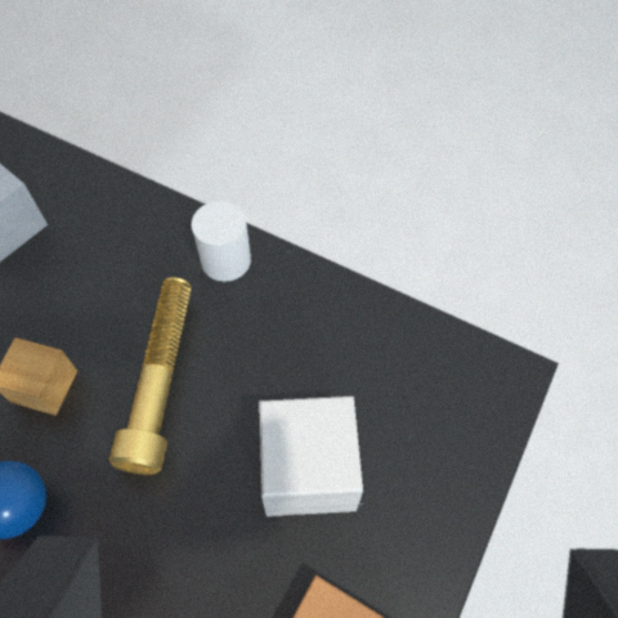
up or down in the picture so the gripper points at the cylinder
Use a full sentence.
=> In my own camera frame, to point at the cylinder I have to go up.
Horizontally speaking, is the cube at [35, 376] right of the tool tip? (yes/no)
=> no
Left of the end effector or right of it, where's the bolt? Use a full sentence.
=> With the gripper as reference, the bolt sits to the left.
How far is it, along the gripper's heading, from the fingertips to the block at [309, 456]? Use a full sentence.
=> The fingertips would draw level with the block at [309, 456] after a forward move of 23.3 centimeters.
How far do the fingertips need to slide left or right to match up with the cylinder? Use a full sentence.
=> The left/right gap between the gripper fingers and the cylinder measures 6.1 centimeters left.
